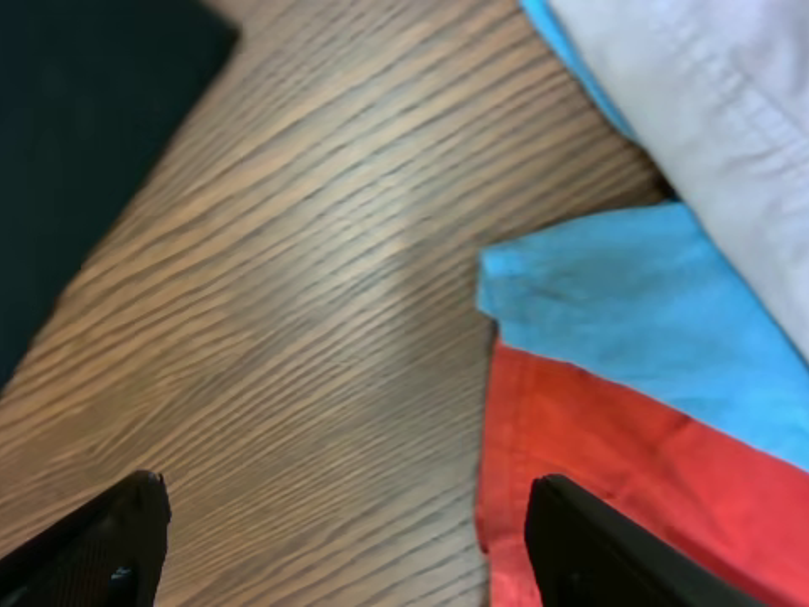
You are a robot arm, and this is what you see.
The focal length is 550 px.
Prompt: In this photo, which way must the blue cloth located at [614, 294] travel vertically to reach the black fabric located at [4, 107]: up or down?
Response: up

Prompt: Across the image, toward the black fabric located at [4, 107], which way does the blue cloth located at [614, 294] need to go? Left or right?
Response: left

